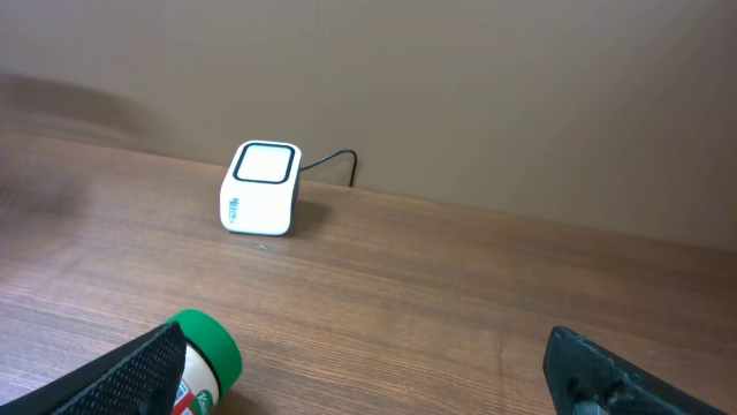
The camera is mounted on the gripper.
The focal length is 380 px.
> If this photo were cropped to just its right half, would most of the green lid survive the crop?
No
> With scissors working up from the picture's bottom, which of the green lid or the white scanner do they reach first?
The green lid
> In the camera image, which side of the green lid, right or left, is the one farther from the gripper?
Left
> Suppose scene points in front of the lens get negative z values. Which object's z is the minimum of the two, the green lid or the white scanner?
The white scanner
